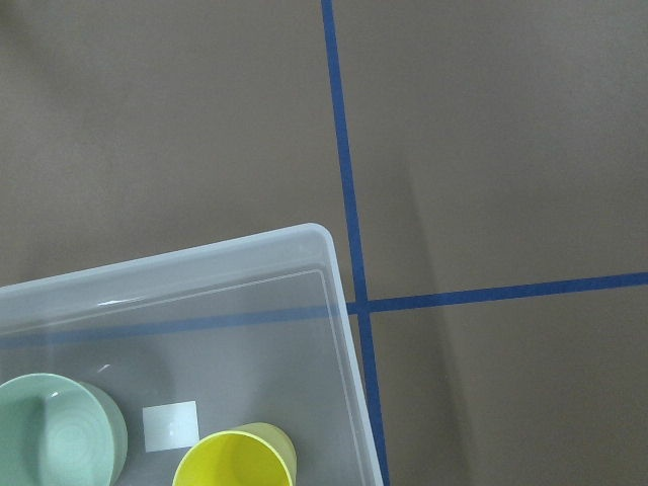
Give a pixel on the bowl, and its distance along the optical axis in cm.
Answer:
(56, 430), 38.8 cm

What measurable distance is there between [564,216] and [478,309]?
0.106m

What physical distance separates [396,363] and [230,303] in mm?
145

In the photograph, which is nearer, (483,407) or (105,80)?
(483,407)

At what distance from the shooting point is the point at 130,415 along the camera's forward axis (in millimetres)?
386

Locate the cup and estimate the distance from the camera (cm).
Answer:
(238, 461), 36.7 cm

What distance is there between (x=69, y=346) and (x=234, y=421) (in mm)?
156

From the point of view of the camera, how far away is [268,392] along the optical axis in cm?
38.0

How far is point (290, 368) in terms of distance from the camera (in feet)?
1.255

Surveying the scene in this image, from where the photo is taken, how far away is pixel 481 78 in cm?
41.3

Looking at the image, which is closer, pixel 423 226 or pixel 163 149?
pixel 423 226

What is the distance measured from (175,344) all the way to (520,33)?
40.4 cm

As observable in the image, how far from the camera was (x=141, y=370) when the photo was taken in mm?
391

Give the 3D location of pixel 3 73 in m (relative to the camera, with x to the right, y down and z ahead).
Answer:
(-0.308, -0.166, 0.450)

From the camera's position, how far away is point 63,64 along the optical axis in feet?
1.464

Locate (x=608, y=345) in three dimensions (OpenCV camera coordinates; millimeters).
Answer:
(222, 78, 367)

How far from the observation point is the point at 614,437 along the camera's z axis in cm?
35.6

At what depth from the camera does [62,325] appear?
0.403 metres

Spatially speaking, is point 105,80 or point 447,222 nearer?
point 447,222
